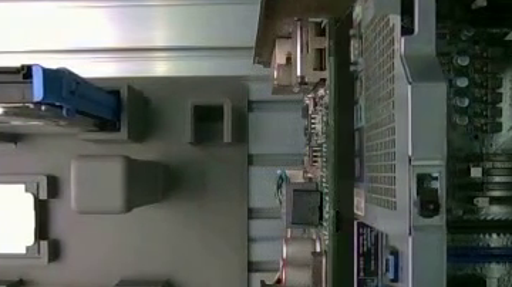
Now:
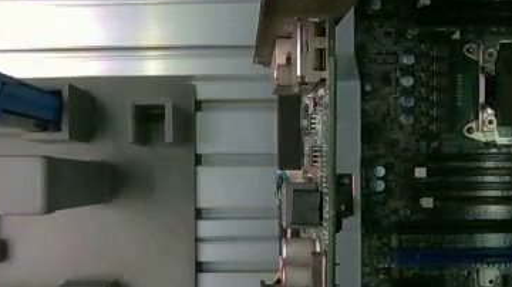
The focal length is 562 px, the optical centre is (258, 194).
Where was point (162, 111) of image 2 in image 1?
[220, 111]
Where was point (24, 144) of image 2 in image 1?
[79, 144]
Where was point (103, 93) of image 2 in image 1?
[156, 93]
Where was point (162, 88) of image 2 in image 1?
[221, 89]
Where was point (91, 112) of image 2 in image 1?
[144, 113]
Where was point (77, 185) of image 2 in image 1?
[143, 185]
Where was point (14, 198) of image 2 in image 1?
[97, 197]
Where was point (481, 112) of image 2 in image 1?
out of view
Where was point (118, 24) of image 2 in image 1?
[171, 25]
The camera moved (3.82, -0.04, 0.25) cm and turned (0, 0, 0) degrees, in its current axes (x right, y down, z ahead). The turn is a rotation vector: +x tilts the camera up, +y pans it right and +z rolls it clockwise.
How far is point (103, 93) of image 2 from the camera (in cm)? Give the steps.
Match in image 1: (156, 93)
Lens distortion: small
Without the rotation = (156, 93) rotated by (0, 0, 0) degrees = (156, 93)
Disparity in x = 156 - 103 = 53 px
Pixels from centre = 156 - 258 = -102 px
Depth = (focal length × move right - pixels from centre × move ahead) / disparity = (562 × 3.82 - (-102) × 0.25) / 53 = (2146.84 - (-25.5)) / 53 = 2172.34 / 53 = 41.0 cm
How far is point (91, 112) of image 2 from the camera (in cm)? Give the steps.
Match in image 1: (144, 113)
Lens distortion: small
Without the rotation = (144, 113) rotated by (0, 0, 0) degrees = (144, 113)
Disparity in x = 144 - 91 = 53 px
Pixels from centre = 144 - 258 = -114 px
Depth = (focal length × move right - pixels from centre × move ahead) / disparity = (562 × 3.82 - (-114) × 0.25) / 53 = (2146.84 - (-28.5)) / 53 = 2175.34 / 53 = 41.0 cm
